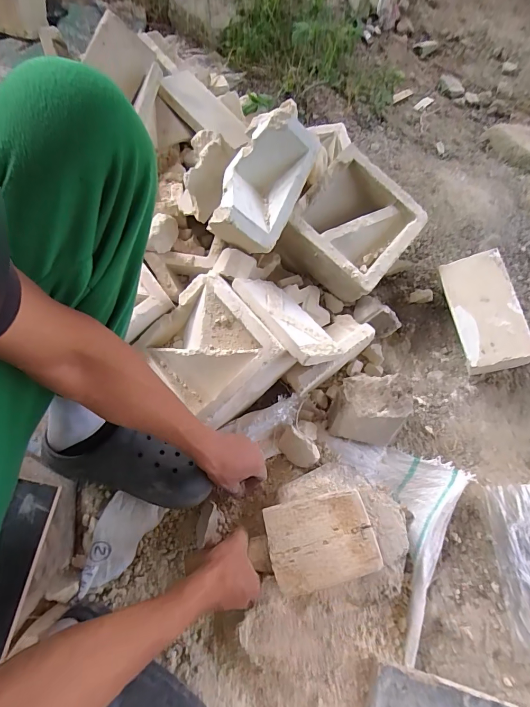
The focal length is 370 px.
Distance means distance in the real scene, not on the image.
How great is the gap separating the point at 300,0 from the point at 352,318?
50.36 inches

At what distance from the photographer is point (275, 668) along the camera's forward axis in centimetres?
50.0

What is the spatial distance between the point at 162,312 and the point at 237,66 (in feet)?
2.598

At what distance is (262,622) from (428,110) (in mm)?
1503

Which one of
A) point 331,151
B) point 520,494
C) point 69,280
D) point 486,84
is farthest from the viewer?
point 486,84

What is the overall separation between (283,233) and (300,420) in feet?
1.064

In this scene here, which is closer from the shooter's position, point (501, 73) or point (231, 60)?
point (231, 60)

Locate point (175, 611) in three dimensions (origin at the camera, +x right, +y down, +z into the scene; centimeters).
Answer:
(-9.6, 27.0, 39.0)

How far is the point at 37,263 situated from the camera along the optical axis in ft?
0.992

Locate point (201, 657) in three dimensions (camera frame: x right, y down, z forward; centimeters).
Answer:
(-8.8, 41.3, 51.0)

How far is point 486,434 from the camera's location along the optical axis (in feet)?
2.262

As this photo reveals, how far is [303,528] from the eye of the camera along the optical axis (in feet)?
1.662

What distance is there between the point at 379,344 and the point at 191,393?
365mm

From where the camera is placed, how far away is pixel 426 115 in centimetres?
124.0

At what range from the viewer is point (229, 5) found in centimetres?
102.0

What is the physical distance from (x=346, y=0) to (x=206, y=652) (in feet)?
6.886

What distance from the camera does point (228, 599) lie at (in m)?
0.448

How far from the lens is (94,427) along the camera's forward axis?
49.1cm

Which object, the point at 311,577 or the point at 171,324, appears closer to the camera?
the point at 311,577

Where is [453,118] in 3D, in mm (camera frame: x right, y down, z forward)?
(625, -790, 1270)

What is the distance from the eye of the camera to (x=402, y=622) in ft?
1.846

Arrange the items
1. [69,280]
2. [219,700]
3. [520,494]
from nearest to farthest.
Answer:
[69,280]
[219,700]
[520,494]

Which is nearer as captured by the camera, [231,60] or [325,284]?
[325,284]
